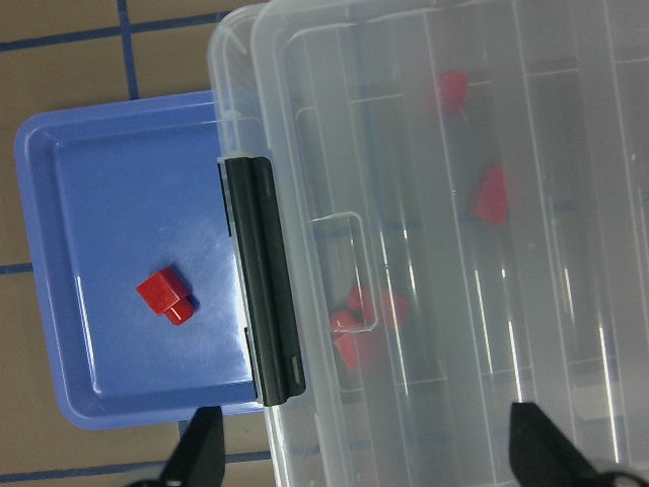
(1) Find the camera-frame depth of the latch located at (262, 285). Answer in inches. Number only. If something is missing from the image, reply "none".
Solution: 12.8
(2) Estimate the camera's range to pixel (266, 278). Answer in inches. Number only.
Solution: 12.8
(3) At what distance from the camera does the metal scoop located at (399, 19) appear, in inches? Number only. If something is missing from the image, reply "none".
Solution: none
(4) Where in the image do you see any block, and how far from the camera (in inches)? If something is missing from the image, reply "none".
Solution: (164, 294), 18.8 inches
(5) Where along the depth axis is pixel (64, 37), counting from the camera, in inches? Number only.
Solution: 19.4
